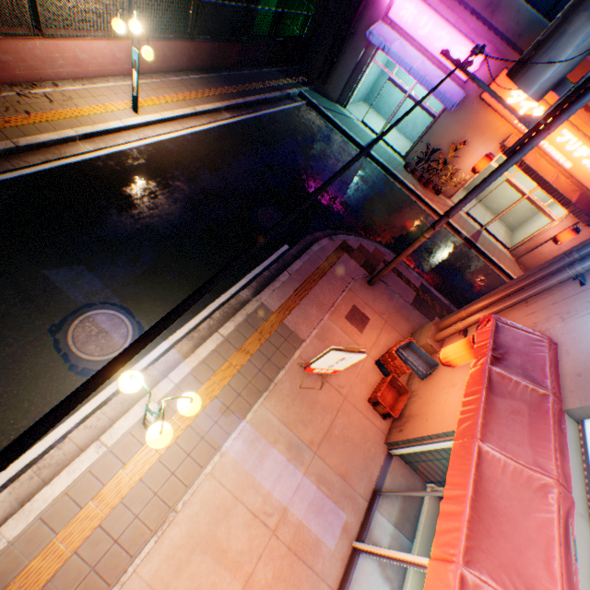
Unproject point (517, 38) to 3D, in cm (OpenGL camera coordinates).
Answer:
(854, 985, -1131)

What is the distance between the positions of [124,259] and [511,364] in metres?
7.75

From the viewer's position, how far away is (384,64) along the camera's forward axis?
16.5 m

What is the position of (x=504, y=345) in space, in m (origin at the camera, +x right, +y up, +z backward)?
(3.47, -0.83, -4.89)

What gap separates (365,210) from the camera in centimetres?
1220

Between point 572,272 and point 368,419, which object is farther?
point 368,419

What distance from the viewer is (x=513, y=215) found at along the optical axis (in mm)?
17359

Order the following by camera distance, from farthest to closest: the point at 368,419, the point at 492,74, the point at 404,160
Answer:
the point at 404,160 > the point at 492,74 > the point at 368,419

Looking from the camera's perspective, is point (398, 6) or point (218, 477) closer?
point (218, 477)

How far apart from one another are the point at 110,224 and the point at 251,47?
11422 millimetres

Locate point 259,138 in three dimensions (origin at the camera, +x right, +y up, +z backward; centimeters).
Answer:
(-139, 611, -1154)

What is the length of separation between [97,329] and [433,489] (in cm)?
793

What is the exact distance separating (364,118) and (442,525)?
1874cm

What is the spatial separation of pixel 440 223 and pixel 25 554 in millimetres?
9451

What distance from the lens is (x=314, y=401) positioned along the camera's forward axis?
6.68m

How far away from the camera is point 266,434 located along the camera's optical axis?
231 inches

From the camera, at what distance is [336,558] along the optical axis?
5.31m

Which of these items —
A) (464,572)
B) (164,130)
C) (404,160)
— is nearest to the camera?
(464,572)

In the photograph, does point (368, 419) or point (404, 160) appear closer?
point (368, 419)

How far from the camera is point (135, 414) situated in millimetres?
5113

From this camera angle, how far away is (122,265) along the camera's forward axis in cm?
658

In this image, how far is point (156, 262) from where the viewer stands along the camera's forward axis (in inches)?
275

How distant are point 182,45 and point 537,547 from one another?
1488cm
